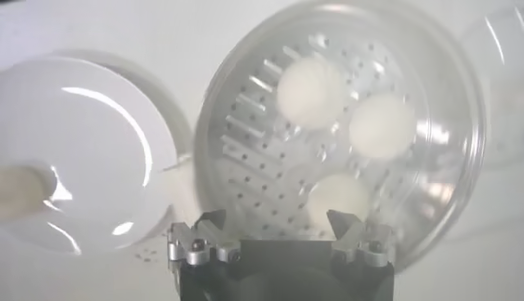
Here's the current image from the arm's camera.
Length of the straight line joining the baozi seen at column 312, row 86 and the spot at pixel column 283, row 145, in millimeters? 92 mm or so.
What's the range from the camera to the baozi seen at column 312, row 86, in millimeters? The camera is 260 mm from the baozi seen at column 312, row 86.
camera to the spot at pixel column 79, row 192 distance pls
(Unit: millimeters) Roughly 448 mm from the viewpoint.
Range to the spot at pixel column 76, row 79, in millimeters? About 398 mm.
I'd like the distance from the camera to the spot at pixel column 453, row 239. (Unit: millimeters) 546 mm.
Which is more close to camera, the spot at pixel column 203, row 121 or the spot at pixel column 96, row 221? I'd say the spot at pixel column 203, row 121.
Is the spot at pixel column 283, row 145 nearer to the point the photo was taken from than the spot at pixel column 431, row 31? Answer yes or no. No.
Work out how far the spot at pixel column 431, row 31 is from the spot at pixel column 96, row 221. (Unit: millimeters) It's about 552 mm.
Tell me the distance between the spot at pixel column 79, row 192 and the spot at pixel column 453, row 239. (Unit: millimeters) Best guess: 714 mm.
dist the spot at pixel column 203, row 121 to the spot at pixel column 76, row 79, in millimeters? About 287 mm apart.
